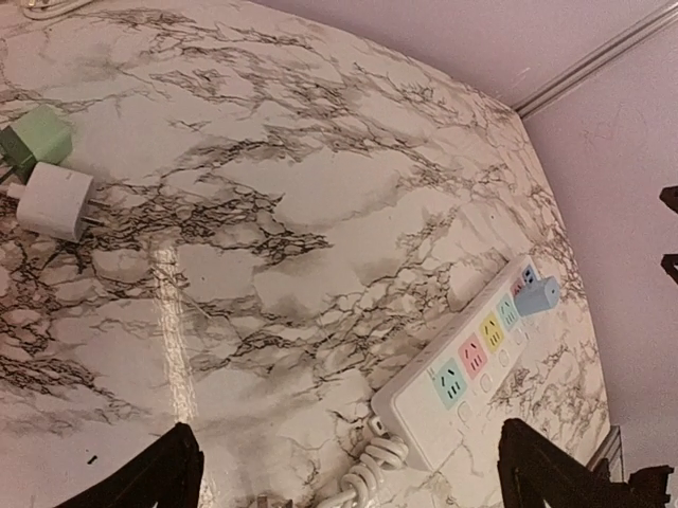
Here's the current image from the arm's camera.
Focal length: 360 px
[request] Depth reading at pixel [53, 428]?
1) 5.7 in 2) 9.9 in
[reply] 1
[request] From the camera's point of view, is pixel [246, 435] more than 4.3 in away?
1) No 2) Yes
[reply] 2
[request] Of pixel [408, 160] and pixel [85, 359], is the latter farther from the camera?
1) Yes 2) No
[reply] 2
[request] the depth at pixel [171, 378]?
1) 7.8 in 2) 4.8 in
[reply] 1
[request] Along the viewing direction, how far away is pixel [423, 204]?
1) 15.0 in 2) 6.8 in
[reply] 1
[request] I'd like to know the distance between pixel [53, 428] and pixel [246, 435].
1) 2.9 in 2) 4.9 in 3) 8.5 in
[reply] 2
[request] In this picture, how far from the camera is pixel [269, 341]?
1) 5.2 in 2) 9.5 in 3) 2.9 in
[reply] 2
